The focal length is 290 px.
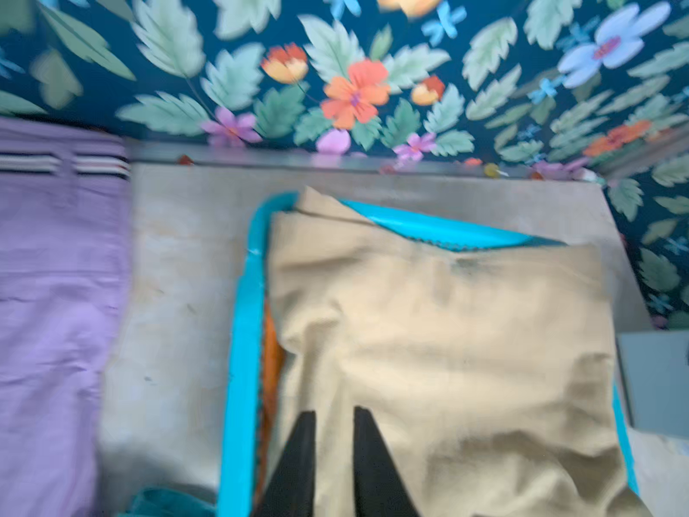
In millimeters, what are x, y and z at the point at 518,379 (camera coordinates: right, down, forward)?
(151, 98, 250)

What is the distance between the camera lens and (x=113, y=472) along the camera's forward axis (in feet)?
0.697

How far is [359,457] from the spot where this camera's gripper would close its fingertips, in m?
0.023

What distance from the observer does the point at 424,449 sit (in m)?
0.214

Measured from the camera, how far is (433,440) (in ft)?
0.717

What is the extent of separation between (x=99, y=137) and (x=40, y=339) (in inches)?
6.54

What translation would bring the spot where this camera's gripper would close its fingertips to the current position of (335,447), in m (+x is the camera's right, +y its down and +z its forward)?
(-0.006, 0.059, 0.083)

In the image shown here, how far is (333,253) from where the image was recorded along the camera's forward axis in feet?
0.669

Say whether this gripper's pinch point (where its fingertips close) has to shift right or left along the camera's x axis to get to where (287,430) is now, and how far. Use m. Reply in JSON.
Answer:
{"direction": "left", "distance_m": 0.033}

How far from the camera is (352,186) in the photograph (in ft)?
1.177

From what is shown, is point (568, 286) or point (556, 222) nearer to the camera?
point (568, 286)

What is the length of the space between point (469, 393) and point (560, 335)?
10.5 centimetres

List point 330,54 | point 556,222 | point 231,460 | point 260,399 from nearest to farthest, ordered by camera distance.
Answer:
point 231,460
point 260,399
point 330,54
point 556,222

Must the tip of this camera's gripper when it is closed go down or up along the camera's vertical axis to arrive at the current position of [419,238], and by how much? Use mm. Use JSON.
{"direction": "up", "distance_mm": 66}

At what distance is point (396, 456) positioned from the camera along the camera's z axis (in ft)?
0.670

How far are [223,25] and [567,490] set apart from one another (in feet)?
1.418

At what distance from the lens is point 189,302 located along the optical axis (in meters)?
0.259

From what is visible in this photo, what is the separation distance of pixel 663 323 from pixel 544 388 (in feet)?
1.710

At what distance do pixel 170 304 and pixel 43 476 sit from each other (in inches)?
5.11

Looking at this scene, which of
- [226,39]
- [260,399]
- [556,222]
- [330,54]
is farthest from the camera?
[556,222]

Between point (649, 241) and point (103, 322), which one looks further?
point (649, 241)

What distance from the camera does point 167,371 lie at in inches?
9.46

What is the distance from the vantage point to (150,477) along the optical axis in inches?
8.64

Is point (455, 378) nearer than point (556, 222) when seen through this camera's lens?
Yes

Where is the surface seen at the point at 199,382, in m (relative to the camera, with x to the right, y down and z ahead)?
(-0.124, 0.099, 0.246)

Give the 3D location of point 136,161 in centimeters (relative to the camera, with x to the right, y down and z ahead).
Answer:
(-20.1, -8.8, 27.7)

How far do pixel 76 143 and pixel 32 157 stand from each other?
0.033 m
